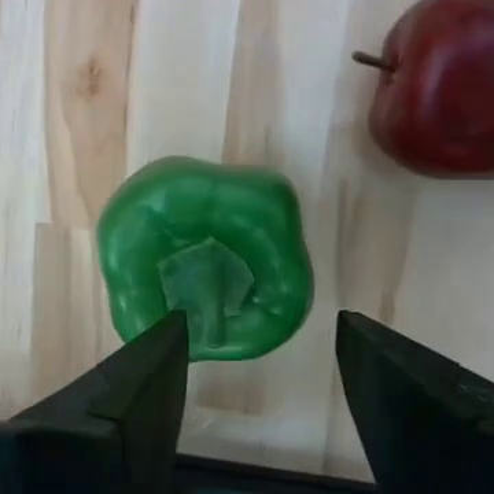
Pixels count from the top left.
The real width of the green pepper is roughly 6.3 centimetres.
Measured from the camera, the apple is 13.4 centimetres away.
